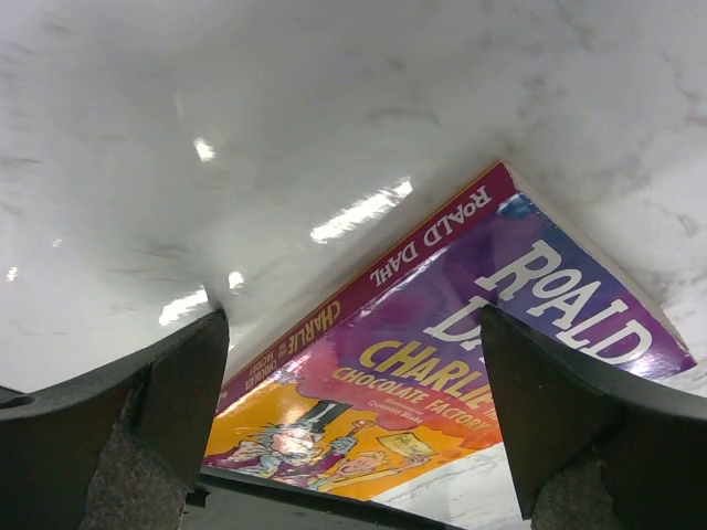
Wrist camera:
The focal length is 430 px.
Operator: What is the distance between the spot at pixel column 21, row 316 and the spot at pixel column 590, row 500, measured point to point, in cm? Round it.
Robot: 16 centimeters
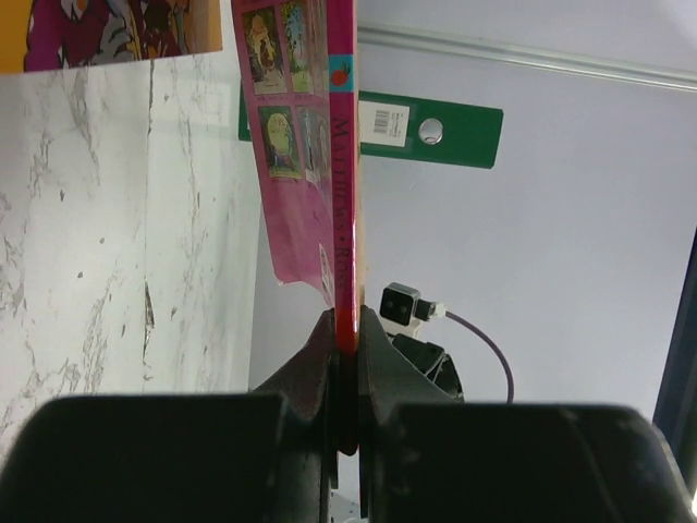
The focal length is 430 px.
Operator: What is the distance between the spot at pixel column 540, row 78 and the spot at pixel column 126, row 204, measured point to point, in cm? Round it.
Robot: 83 centimeters
